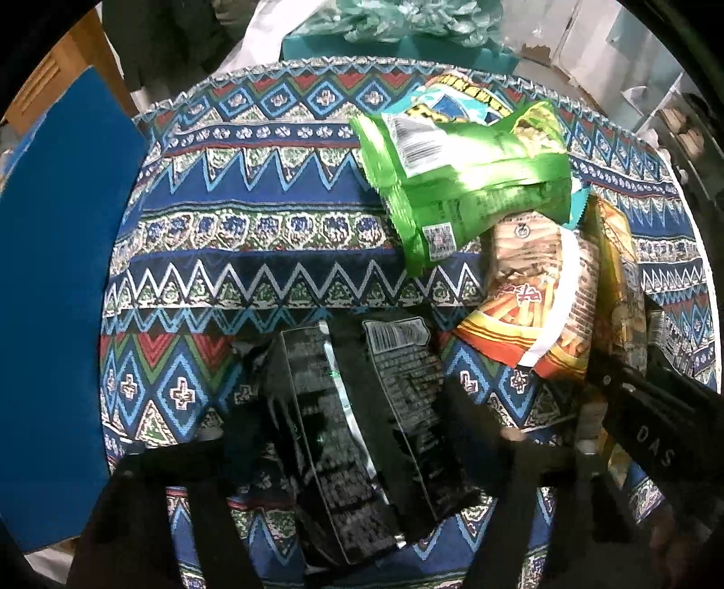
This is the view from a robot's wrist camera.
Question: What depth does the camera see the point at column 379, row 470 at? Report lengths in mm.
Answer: roughly 73 millimetres

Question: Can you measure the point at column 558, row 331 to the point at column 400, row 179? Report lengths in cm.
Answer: roughly 9.5 centimetres

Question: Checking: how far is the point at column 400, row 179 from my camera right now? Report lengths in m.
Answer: roughly 0.107 metres

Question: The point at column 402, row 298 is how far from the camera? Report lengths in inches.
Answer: roughly 5.6 inches

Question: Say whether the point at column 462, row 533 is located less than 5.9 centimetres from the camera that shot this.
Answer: no

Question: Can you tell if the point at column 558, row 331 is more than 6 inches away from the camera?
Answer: no

